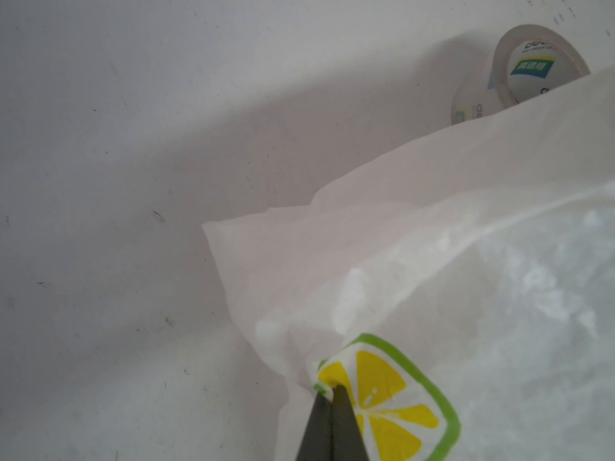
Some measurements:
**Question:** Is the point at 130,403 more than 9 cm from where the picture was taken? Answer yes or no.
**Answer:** Yes.

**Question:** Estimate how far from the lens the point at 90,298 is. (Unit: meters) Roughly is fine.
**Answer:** Roughly 0.17 m from the viewpoint.

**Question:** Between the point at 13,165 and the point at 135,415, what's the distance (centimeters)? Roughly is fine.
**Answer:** Close to 17 cm.

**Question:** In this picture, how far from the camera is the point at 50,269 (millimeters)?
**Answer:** Approximately 169 mm.

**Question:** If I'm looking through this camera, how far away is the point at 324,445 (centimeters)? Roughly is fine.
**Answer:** 6 cm from the camera.

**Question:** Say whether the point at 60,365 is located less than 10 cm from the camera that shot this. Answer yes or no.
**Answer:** No.

